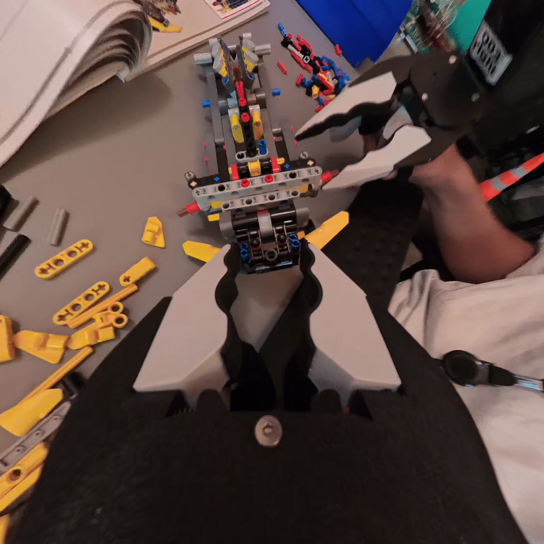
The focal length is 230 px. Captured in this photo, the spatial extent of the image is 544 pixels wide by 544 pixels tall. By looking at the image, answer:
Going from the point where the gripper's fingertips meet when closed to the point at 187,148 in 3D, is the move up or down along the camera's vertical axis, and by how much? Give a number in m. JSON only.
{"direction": "up", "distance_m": 0.093}

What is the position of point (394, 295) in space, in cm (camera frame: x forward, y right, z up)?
(32.0, 17.2, -3.3)

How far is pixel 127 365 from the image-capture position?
0.07 m

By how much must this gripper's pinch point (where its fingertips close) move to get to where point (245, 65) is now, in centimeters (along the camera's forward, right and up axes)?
(2.2, -2.0, 14.3)

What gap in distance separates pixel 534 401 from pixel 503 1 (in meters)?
0.28

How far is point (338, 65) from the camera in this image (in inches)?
14.88

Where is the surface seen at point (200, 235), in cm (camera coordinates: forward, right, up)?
(18.6, -5.8, 3.0)

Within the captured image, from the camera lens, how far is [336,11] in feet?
1.16

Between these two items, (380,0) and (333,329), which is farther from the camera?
(380,0)

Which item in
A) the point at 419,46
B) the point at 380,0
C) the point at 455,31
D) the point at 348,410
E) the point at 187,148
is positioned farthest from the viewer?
the point at 455,31

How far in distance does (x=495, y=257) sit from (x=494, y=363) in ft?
0.57

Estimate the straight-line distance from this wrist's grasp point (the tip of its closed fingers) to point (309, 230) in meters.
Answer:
0.09

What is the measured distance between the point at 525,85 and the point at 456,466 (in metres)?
1.38

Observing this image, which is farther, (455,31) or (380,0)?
(455,31)

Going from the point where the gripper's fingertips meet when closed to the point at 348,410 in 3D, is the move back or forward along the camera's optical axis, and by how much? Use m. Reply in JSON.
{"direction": "back", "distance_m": 0.085}

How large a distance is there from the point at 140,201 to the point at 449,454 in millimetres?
203

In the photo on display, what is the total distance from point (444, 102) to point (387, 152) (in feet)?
0.21

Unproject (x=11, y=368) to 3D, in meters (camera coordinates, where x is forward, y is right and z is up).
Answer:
(0.117, -0.134, -0.049)

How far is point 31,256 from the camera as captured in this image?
13.2 cm

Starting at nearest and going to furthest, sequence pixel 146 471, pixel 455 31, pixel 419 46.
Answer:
pixel 146 471
pixel 419 46
pixel 455 31

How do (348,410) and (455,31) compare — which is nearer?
(348,410)

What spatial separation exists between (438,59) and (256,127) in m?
0.19

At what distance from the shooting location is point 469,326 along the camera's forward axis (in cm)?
23.8

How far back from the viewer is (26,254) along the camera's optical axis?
0.13m

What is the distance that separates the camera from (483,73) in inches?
7.67

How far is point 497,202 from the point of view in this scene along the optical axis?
10.128ft

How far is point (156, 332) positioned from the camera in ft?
0.26
